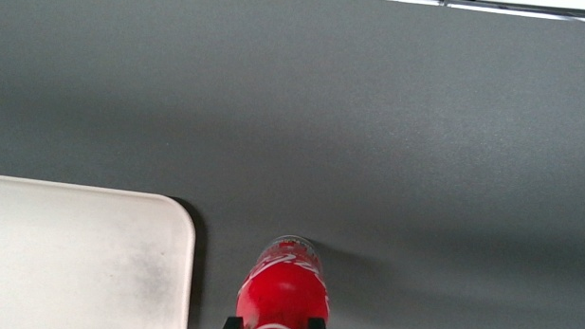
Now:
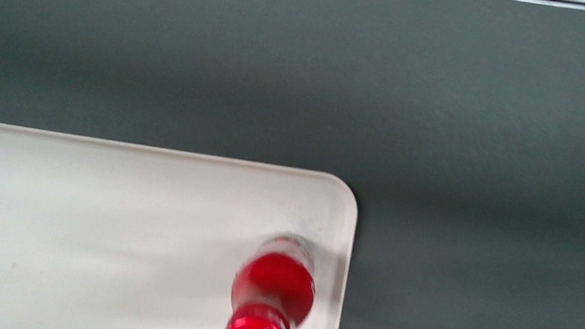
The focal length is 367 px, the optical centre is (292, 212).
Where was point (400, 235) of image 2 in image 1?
[247, 257]
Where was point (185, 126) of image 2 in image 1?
[14, 148]
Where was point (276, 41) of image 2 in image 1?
[103, 52]
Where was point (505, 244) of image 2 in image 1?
[361, 262]
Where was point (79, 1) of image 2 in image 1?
out of view
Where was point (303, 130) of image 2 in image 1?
[138, 147]
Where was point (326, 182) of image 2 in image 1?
[163, 203]
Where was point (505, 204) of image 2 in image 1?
[359, 219]
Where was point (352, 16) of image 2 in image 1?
[182, 22]
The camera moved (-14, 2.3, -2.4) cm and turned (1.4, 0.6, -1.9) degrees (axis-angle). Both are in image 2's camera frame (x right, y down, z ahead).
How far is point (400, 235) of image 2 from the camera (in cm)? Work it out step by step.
Match in image 1: (247, 257)
Lens distortion: small
With the camera's turn undone = (247, 257) rotated by (-1.4, -0.6, 1.9) degrees = (241, 265)
Shift in x = 241 - 400 = -159 px
Pixels from centre = 241 - 292 = -51 px
Depth = (focal length * move right - pixels from centre * move ahead) / shift = (367 * (-14) - (-51) * (-2.4)) / (-159) = (-5138 - 122.4) / (-159) = -5260.4 / (-159) = 33.1 cm
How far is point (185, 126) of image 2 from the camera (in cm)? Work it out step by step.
Match in image 1: (14, 148)
Lens distortion: small
With the camera's turn undone = (14, 148) rotated by (-1.4, -0.6, 1.9) degrees = (11, 147)
Shift in x = 11 - 185 = -174 px
Pixels from centre = 11 - 292 = -281 px
Depth = (focal length * move right - pixels from centre * move ahead) / shift = (367 * (-14) - (-281) * (-2.4)) / (-174) = (-5138 - 674.4) / (-174) = -5812.4 / (-174) = 33.4 cm
